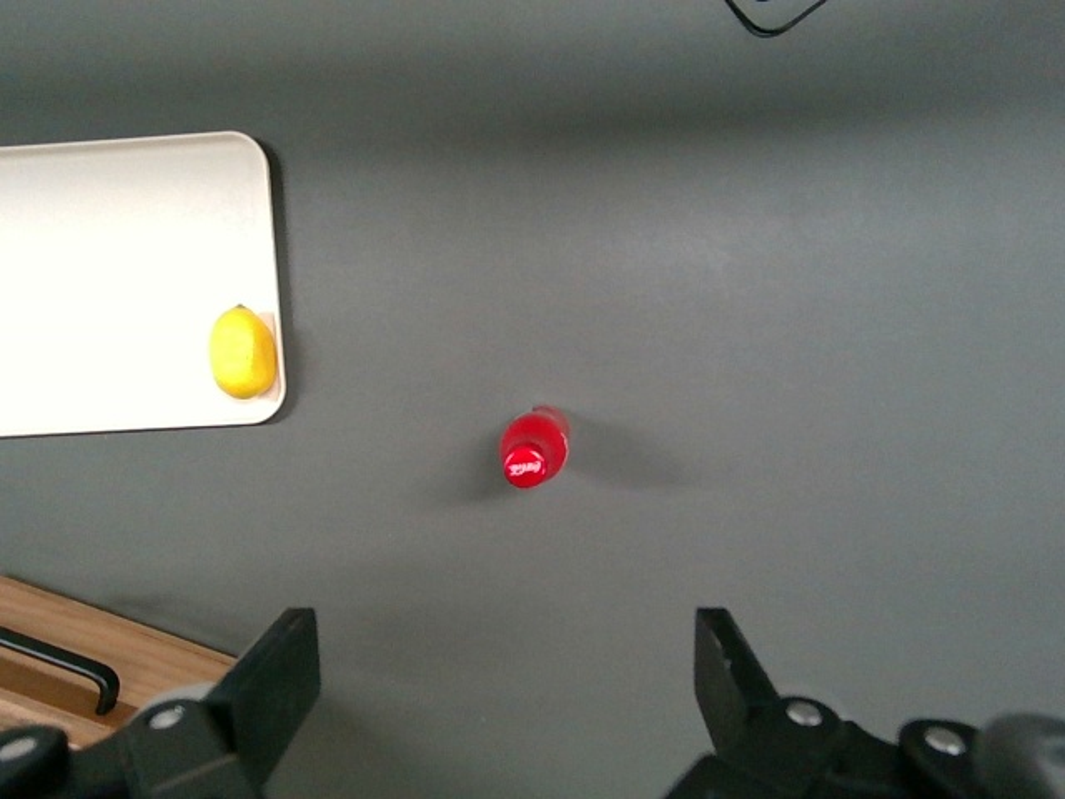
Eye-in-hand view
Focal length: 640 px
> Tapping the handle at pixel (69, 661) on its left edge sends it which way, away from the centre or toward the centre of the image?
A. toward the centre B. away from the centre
A
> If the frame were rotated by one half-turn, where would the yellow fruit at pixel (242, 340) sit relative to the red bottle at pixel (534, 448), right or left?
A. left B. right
B
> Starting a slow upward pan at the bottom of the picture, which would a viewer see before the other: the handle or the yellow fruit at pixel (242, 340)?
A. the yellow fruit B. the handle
B
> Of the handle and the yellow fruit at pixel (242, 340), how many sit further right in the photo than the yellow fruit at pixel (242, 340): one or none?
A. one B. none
B
